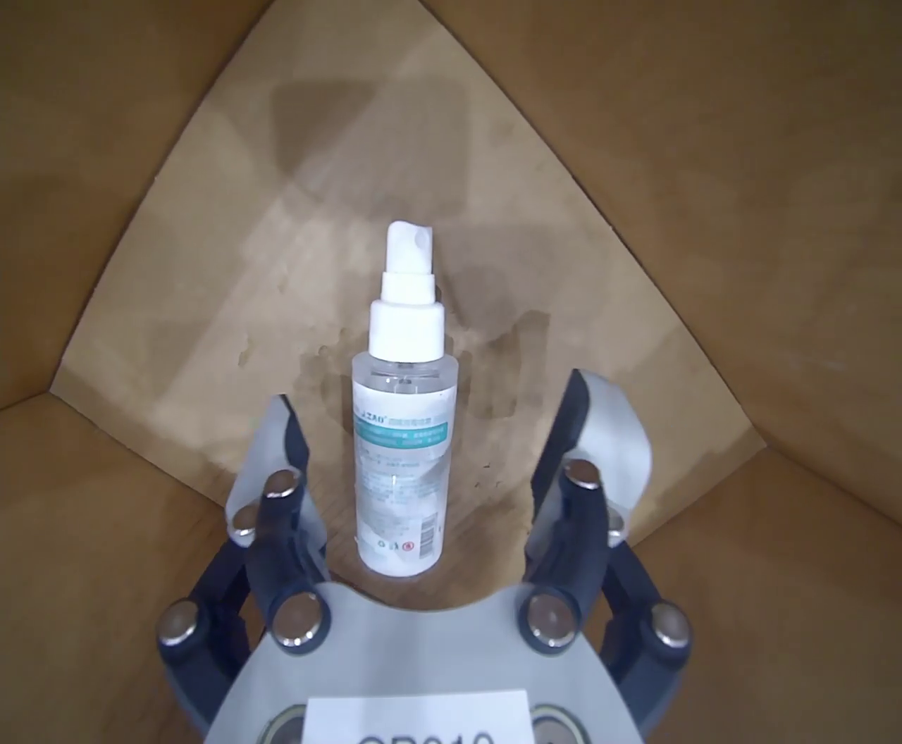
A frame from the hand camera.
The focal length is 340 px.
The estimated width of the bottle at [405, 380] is 0.037 m.
